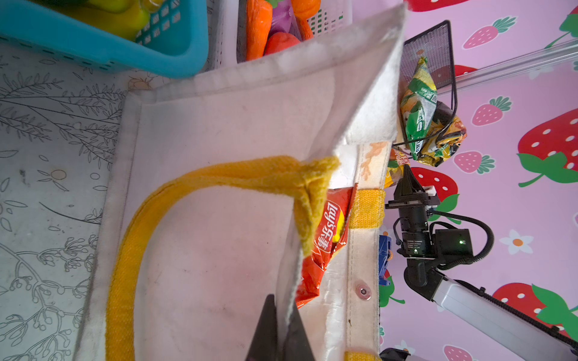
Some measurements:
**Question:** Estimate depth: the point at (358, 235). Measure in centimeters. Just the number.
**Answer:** 24.1

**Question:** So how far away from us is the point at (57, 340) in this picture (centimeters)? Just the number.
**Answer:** 16.5

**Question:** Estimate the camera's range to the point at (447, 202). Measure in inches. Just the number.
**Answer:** 26.6

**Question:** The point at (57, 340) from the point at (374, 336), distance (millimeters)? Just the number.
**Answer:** 301

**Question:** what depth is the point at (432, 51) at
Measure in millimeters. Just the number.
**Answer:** 352

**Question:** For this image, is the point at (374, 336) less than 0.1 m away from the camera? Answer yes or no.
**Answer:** No.

